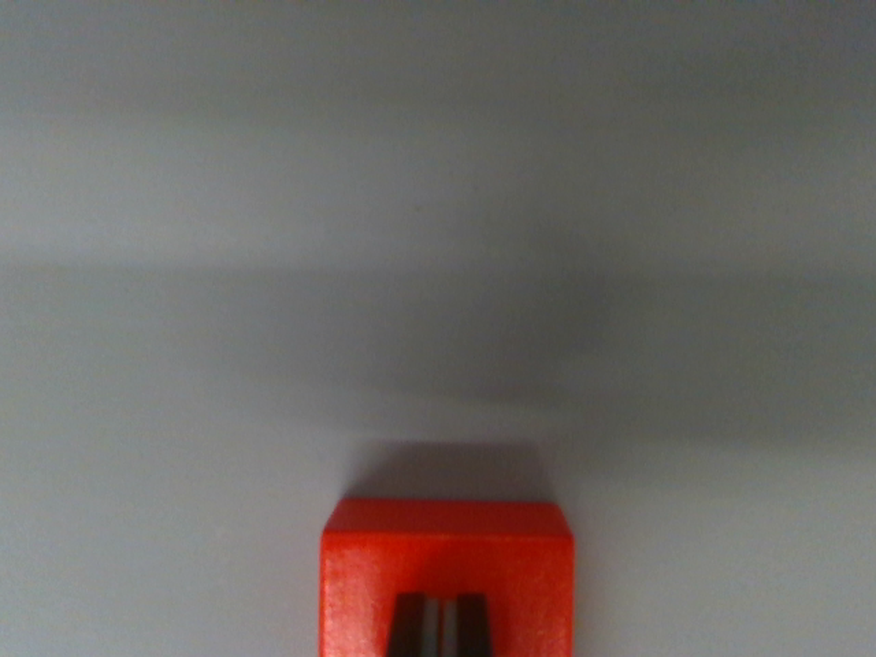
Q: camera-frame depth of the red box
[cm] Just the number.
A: 14.5
